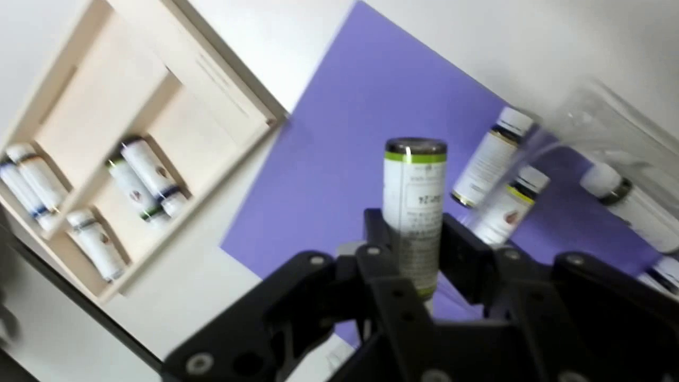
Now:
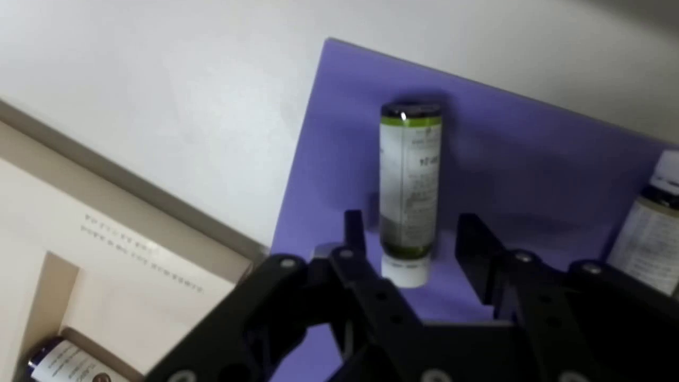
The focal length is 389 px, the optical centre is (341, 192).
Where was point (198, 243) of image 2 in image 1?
[253, 94]
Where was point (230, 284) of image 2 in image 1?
[265, 118]
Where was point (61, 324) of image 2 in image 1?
[145, 131]
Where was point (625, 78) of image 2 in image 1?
[499, 66]
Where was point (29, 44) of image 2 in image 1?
out of view
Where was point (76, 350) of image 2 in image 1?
[151, 148]
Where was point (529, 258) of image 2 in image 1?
on the gripper
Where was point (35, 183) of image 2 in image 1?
[180, 30]
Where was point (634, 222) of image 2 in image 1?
[484, 141]
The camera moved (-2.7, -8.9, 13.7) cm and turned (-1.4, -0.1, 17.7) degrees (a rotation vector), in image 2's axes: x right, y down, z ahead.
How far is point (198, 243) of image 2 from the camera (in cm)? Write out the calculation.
In image 1: (253, 94)
Lens distortion: small
With the camera's turn undone = (253, 94) rotated by (1.4, 0.1, -17.7) degrees = (226, 116)
Disparity in y = 116 - 243 = -127 px
Pixels from centre = 116 - 192 = -76 px
Depth = (focal length * move down - pixels from centre * move ahead) / disparity = (389 * (-8.9) - (-76) * 13.7) / (-127) = (-3462.1 - (-1041.2)) / (-127) = -2420.9 / (-127) = 19.1 cm
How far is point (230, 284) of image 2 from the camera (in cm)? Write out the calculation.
In image 1: (265, 118)
Lens distortion: small
With the camera's turn undone = (265, 118) rotated by (1.4, 0.1, -17.7) degrees = (245, 135)
Disparity in y = 135 - 284 = -149 px
Pixels from centre = 135 - 192 = -57 px
Depth = (focal length * move down - pixels from centre * move ahead) / disparity = (389 * (-8.9) - (-57) * 13.7) / (-149) = (-3462.1 - (-780.9)) / (-149) = -2681.2 / (-149) = 18.0 cm
